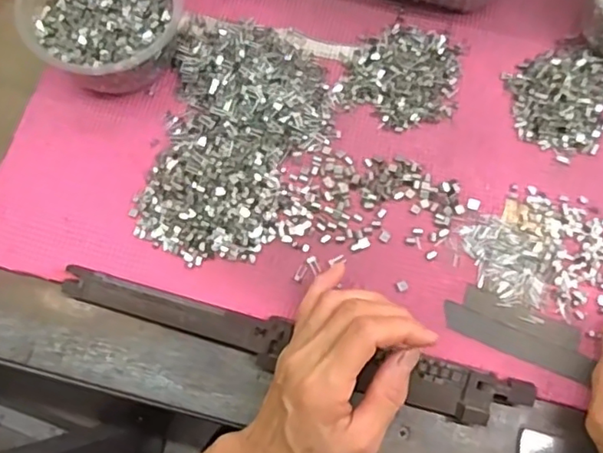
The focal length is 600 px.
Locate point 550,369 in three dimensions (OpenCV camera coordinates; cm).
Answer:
(16.3, 9.3, 39.1)

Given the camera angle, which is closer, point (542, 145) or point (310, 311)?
point (310, 311)

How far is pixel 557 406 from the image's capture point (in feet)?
1.293

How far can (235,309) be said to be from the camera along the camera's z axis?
15.96 inches

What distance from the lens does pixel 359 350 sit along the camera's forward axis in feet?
1.055

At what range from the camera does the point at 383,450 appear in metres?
0.384

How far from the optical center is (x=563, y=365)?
392 mm

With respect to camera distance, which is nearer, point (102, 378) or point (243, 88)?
point (102, 378)

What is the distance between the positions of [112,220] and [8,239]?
72 mm

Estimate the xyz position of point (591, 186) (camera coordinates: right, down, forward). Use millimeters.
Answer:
(210, -29, 434)

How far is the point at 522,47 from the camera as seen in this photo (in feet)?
1.572

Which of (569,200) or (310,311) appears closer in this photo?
(310,311)

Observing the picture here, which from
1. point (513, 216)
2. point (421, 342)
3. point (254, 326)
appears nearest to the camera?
point (421, 342)

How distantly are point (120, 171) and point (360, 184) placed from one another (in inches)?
6.90

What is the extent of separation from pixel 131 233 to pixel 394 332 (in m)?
0.202

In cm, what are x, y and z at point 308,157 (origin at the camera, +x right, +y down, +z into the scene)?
(0.5, -5.1, 44.1)

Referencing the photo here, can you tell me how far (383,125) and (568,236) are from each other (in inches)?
6.05

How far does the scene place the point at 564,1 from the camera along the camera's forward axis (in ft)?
1.603

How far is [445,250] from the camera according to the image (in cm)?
41.8

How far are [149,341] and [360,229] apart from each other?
165 mm

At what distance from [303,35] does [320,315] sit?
24.4 centimetres

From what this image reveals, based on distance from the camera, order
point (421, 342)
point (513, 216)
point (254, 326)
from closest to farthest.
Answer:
point (421, 342)
point (254, 326)
point (513, 216)

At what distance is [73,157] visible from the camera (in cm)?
44.1
